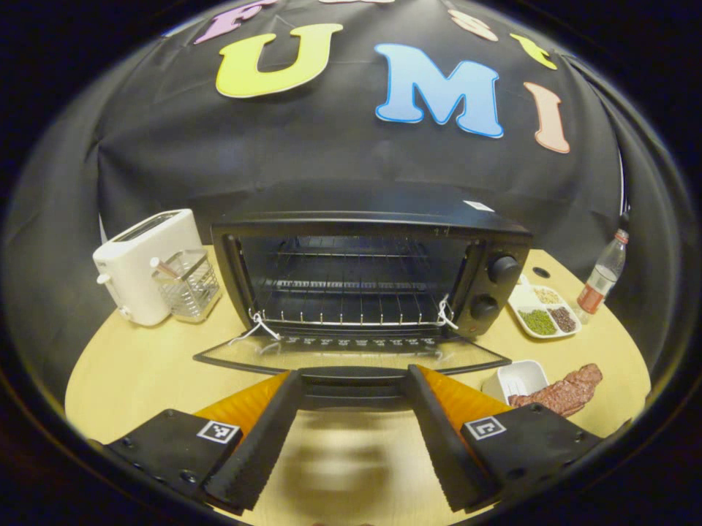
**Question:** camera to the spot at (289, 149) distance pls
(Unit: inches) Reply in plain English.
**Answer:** The spot at (289, 149) sits 18.3 inches from the camera.

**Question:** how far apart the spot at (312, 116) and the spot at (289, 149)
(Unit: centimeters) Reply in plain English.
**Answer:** The Euclidean distance from the spot at (312, 116) to the spot at (289, 149) measures 10.3 centimeters.

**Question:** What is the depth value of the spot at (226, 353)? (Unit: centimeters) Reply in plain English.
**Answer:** In this image, the depth of the spot at (226, 353) is roughly 28.1 centimeters.

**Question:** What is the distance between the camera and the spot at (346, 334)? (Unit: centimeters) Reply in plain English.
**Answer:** The spot at (346, 334) lies at roughly 30.7 centimeters from the camera.

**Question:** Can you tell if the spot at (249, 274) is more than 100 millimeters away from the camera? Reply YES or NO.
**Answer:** YES

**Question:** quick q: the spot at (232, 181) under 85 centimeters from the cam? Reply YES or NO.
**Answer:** YES

